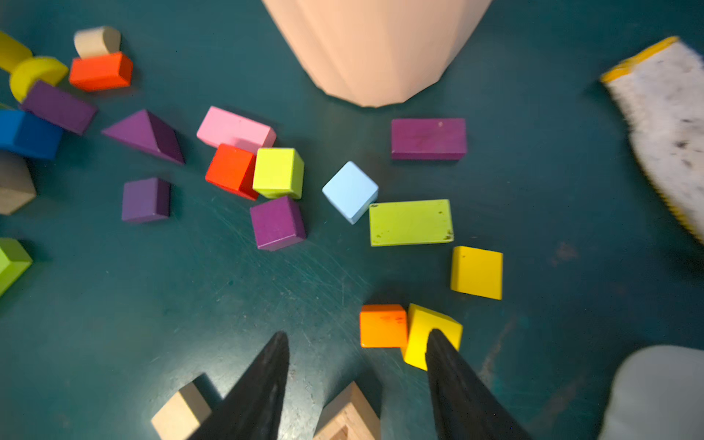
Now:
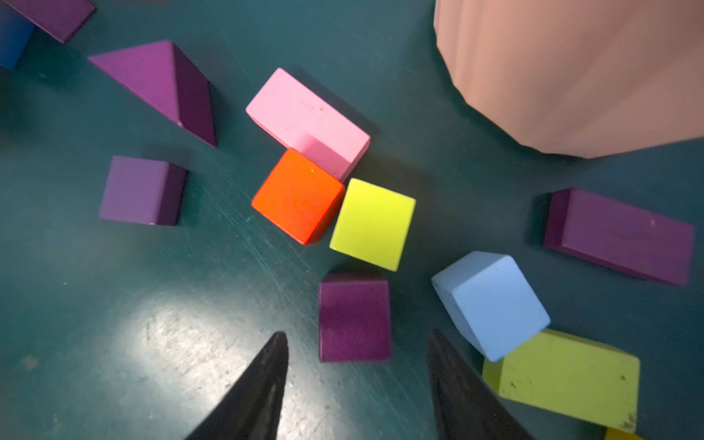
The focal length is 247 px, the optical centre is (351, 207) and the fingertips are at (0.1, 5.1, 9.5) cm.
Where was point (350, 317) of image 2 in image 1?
[270, 219]
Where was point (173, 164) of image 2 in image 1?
[160, 178]
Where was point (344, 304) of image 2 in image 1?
[265, 214]
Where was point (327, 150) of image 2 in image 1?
[247, 142]
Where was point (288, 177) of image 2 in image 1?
[222, 159]
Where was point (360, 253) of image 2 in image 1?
[269, 185]
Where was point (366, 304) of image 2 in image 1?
[277, 210]
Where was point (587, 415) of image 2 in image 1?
[424, 240]
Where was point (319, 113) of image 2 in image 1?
[239, 123]
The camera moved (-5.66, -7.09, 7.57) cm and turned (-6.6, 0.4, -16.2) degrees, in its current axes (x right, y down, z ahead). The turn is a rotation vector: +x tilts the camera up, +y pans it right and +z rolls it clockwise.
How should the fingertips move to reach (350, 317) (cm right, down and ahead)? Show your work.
Match in image 1: (270, 219)
Lens distortion: small
Without the rotation = (270, 219) rotated by (6.6, -0.4, 16.2) degrees = (271, 167)
Parallax in y = 167 - 317 = -150 px
Pixels from centre = 167 - 207 = -40 px
Depth = (focal length * move down - pixels from centre * move ahead) / parallax = (247 * (-7.09) - (-40) * 7.57) / (-150) = (-1751.23 - (-302.8)) / (-150) = -1448.43 / (-150) = 9.7 cm
Right of the camera: about 0.0 cm
Down from the camera: about 4.0 cm
Offset = (right, down, depth) - fingertips = (0.0, 4.0, 9.7) - (0.1, 5.1, 9.5) = (-0.1, -1.1, 0.2) cm
If I closed now, would that point be between the fingertips? maybe
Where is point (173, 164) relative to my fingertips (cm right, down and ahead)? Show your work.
Match in image 1: (160, 178)
Lens distortion: small
Without the rotation = (160, 178) rotated by (6.6, -0.4, 16.2) degrees = (171, 94)
Parallax in y = 94 - 164 = -70 px
Pixels from centre = 94 - 207 = -113 px
Depth = (focal length * move down - pixels from centre * move ahead) / parallax = (247 * (-7.09) - (-113) * 7.57) / (-70) = (-1751.23 - (-855.41)) / (-70) = -895.82 / (-70) = 12.8 cm
Right of the camera = (x - centre x) * depth / focal length = (173 - 351) * 12.8 / 247 = -9.2 cm
Down from the camera = (y - centre y) * depth / focal length = (164 - 207) * 12.8 / 247 = -2.2 cm
Offset = (right, down, depth) - fingertips = (-9.2, -2.2, 12.8) - (0.1, 5.1, 9.5) = (-9.3, -7.3, 3.3) cm
If I closed now, would that point be between the fingertips? no
